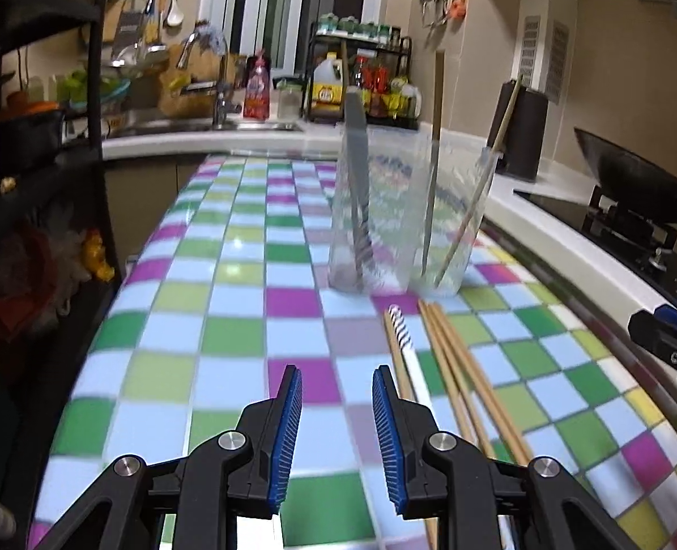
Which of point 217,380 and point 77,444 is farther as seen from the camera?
point 217,380

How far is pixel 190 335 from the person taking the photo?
25.2 centimetres

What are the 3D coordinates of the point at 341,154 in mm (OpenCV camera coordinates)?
(2, -101, 282)

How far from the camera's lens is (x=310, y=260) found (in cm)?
38.2

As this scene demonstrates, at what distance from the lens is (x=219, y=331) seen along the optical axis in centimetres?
26.1

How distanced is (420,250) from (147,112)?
1345 mm

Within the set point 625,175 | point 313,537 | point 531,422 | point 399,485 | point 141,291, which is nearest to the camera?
point 399,485

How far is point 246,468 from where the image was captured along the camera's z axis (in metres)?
0.070

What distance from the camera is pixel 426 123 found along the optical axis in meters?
1.151

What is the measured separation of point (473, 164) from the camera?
0.289 meters

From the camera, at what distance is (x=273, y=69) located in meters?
1.299

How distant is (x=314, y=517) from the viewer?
0.482 feet

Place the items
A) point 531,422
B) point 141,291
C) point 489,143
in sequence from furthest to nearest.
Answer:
point 489,143 → point 141,291 → point 531,422

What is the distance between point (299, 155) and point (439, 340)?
0.650 meters

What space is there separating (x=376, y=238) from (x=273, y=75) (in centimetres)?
133.1

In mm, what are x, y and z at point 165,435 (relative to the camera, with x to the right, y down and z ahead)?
(-102, 94, 172)

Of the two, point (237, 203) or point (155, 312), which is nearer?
point (155, 312)

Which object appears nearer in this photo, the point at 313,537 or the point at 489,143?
the point at 313,537

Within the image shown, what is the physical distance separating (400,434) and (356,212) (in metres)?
0.239

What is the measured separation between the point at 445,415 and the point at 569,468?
0.103 metres

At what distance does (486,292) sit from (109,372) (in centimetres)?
37.0

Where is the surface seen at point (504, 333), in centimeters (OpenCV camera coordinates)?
(15.8, 5.5, 30.2)

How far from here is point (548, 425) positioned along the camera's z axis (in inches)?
8.19
